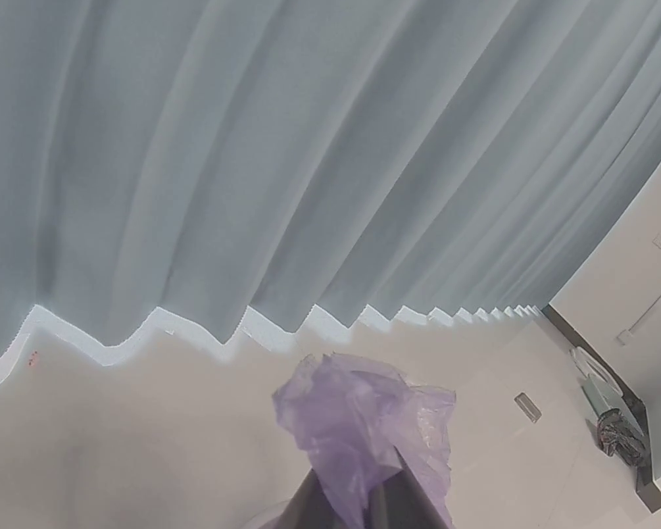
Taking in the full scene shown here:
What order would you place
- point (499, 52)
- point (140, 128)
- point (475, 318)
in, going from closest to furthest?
1. point (140, 128)
2. point (499, 52)
3. point (475, 318)

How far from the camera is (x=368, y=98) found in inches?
20.39

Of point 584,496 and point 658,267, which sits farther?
point 658,267

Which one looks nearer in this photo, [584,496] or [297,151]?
[297,151]

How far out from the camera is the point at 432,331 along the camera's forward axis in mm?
1239

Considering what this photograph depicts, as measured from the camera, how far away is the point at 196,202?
0.486 m

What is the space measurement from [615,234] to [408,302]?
182.7 cm

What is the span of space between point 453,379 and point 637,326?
5.894 feet

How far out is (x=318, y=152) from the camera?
0.447m

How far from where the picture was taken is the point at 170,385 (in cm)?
55.9

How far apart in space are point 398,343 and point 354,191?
2.090ft

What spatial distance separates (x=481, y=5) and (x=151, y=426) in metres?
0.851

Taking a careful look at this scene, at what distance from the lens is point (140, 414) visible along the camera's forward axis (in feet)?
1.604

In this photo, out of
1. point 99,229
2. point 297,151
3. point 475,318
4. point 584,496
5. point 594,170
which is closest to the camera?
point 99,229

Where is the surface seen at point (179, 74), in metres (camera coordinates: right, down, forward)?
(-0.151, -0.186, 0.295)

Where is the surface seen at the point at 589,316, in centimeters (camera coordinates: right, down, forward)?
(181.7, 36.6, 198.3)

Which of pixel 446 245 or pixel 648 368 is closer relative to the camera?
pixel 446 245

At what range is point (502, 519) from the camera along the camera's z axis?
650 mm

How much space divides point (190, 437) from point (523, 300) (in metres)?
1.872

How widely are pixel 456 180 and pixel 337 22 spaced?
1.361ft

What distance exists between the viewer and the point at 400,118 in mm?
520

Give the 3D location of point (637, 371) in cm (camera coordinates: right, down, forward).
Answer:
(209.1, 73.3, 172.4)

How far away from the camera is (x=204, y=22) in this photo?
0.275 meters
